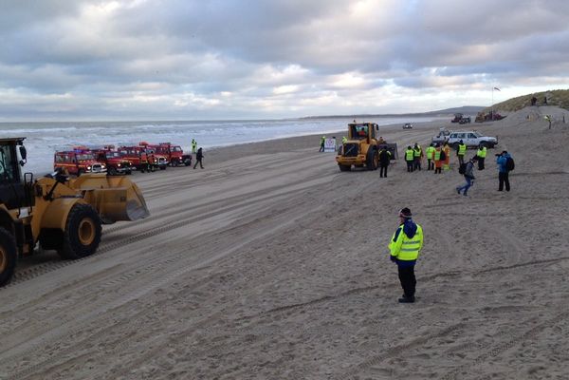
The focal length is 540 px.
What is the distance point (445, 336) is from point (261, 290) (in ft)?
10.9

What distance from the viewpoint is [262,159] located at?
40.1 m

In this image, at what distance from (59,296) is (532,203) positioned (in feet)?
41.1

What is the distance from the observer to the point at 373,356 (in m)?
5.98

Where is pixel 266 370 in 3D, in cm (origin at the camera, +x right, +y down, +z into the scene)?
(-19, 195, 583)

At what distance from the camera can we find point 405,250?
7.42 m

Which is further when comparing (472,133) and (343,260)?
(472,133)

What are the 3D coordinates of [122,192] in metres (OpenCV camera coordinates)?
(-3.88, 0.06, 12.98)

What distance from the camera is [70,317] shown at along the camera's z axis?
26.1ft

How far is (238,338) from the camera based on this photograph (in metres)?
6.80

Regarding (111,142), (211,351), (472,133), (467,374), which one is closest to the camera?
(467,374)

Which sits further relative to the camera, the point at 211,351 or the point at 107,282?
the point at 107,282

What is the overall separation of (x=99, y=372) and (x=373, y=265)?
17.5 ft

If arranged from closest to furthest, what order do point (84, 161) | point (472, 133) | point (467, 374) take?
1. point (467, 374)
2. point (84, 161)
3. point (472, 133)

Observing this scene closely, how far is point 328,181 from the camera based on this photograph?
82.7 feet

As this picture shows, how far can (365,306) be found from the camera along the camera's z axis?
768cm

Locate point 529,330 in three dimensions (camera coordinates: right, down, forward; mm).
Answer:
(2875, 1640, 6348)

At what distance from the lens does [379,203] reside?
17344 mm

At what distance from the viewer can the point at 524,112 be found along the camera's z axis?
65875 millimetres

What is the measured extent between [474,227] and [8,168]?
10070 mm

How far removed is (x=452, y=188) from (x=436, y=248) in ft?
30.0

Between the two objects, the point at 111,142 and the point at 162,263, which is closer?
the point at 162,263

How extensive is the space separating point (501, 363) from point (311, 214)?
1080 cm
